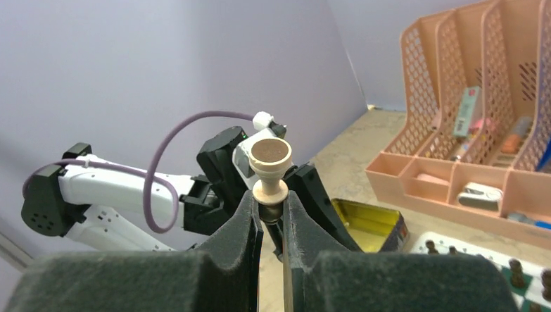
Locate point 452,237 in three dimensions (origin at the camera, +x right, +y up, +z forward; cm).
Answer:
(30.3, -14.0, 51.5)

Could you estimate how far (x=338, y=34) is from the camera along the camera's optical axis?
3.191 feet

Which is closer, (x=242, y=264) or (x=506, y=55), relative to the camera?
(x=242, y=264)

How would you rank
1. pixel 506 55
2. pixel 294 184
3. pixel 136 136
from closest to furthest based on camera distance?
pixel 294 184 < pixel 506 55 < pixel 136 136

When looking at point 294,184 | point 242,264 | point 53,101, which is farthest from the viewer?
point 53,101

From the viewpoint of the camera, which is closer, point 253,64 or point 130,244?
point 130,244

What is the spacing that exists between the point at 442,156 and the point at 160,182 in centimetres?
56.0

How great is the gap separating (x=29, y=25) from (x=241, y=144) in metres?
0.60

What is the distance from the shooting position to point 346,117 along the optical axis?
1.05m

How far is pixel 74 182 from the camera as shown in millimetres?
408

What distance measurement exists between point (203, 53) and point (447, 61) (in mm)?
563

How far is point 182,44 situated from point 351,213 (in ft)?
1.86

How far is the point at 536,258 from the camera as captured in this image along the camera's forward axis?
1.405 feet

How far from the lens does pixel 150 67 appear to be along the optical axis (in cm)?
72.8

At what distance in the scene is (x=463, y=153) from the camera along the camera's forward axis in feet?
1.97

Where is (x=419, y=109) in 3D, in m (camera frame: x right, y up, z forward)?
(0.340, 0.109, 0.721)

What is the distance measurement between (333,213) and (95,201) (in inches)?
13.00

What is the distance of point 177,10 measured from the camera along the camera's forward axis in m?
0.74

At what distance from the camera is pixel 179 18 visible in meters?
0.74

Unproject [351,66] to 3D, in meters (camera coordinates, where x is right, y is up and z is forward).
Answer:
(0.252, 0.296, 1.021)

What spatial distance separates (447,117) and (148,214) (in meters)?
0.63

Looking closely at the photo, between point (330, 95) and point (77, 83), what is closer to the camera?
point (77, 83)

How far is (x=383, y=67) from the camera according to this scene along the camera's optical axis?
918 mm
